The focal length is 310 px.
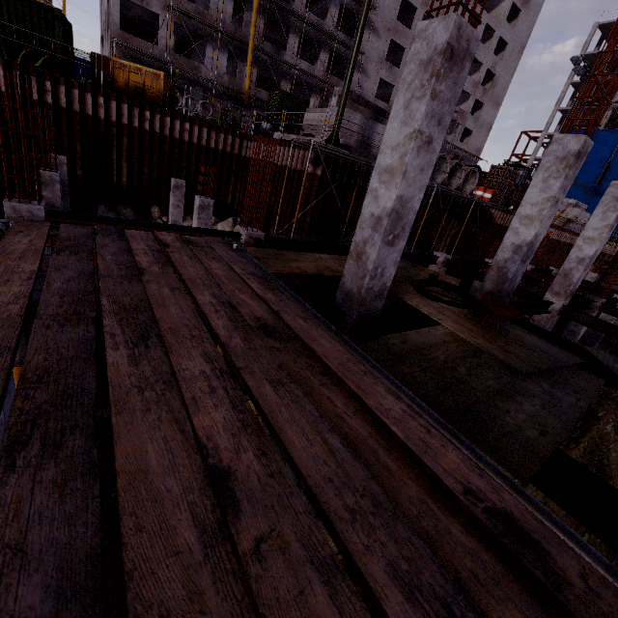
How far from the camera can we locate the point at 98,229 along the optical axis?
2.12m

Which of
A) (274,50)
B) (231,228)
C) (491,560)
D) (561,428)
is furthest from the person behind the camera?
(274,50)

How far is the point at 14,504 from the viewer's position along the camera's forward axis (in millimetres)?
565

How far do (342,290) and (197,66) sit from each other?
34.2 meters

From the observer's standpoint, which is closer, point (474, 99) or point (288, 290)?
point (288, 290)

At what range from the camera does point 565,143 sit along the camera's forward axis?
6.82m

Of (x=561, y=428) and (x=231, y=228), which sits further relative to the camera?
(x=231, y=228)

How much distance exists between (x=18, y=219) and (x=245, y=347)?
5.95 ft

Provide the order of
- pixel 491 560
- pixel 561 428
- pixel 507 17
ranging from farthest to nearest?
pixel 507 17 → pixel 561 428 → pixel 491 560

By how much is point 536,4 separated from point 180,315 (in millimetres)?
73371

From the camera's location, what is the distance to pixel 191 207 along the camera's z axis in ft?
63.8

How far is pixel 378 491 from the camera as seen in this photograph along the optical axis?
2.54 feet

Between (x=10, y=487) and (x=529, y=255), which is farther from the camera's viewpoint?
(x=529, y=255)

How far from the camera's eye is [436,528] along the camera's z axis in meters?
0.75

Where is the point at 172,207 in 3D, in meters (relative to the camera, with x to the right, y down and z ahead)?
(-7.35, -5.48, 16.62)

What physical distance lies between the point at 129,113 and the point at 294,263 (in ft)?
50.0

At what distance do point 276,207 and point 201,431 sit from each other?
1709 cm

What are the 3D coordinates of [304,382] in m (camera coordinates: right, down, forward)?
(-0.02, 0.27, 1.14)

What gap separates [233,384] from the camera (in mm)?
1000

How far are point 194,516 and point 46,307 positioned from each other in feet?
3.30

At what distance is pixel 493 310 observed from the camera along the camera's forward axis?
19.6 feet

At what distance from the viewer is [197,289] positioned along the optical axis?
1.62m

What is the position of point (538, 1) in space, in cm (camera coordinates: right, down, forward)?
(3456, -4634, 4656)
